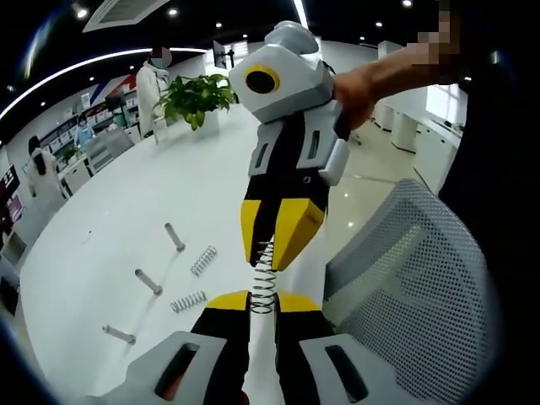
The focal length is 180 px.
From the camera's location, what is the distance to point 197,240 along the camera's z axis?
0.965ft

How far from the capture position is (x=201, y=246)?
28.4 cm

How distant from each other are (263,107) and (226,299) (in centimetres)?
14.9

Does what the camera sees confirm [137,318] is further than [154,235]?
No

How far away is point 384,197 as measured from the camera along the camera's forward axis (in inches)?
62.66

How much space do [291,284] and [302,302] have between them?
0.488 ft

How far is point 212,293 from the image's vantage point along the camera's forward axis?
8.67 inches

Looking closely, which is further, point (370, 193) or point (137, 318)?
point (370, 193)

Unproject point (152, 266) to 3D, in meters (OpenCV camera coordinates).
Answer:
(-0.195, 0.096, 0.252)

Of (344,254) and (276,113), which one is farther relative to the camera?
(344,254)

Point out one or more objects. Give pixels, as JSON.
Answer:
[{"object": "spring", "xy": [264, 279]}]

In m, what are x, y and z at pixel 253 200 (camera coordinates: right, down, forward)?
(-0.009, -0.008, 0.133)

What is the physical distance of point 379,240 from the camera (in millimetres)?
173

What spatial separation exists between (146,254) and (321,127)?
1.103 ft

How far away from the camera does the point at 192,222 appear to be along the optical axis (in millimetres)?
330

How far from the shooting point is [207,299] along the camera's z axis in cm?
21.3

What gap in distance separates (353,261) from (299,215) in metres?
0.15

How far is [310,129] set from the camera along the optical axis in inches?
4.76
